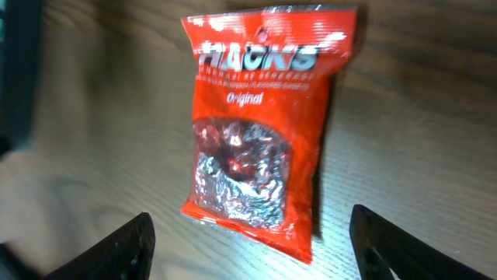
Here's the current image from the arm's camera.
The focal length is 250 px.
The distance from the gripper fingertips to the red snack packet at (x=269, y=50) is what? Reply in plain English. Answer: Distance from the claw tips to the red snack packet at (x=269, y=50) is estimated at 0.116m.
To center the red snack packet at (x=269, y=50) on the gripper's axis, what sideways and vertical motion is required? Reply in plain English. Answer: Aligning the claw with the red snack packet at (x=269, y=50) in the tool frame takes 0.015m to the right and 0.055m up.
